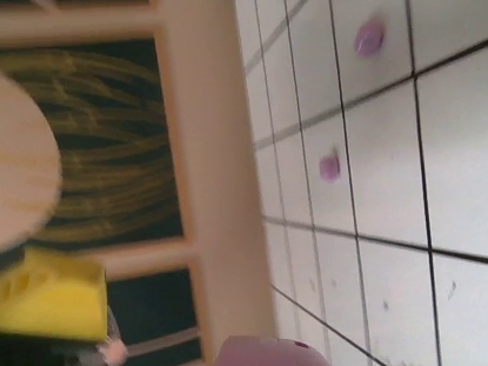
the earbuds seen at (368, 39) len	1.1 inches
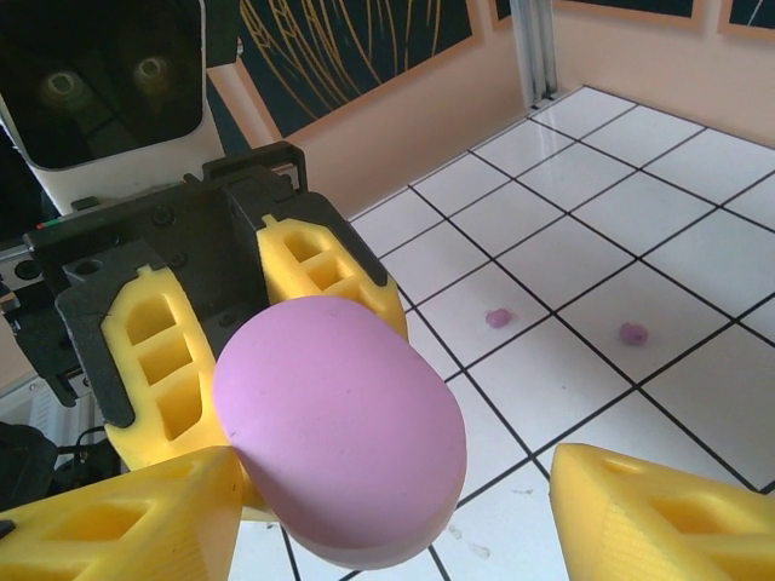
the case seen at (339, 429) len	2.2 inches
